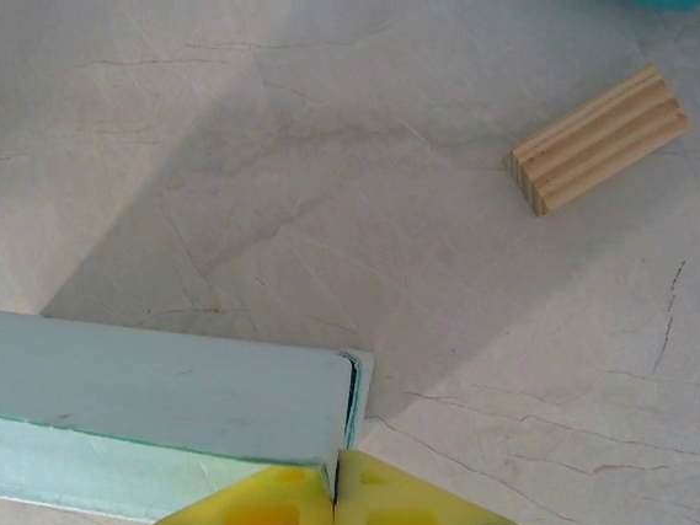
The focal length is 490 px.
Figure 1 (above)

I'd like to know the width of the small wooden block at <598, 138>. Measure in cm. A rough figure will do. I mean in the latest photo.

Looks like 3 centimetres.

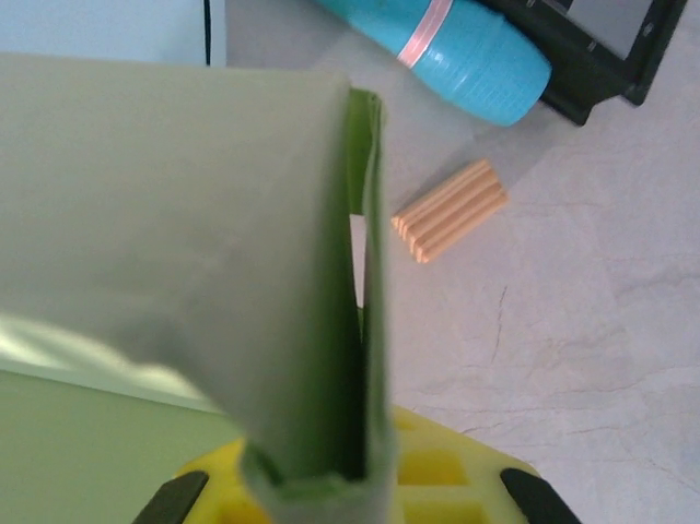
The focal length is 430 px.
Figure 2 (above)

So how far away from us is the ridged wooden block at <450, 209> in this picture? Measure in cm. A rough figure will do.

Looks like 23 centimetres.

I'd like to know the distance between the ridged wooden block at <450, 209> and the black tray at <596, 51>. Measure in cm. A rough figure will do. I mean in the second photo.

Around 11 centimetres.

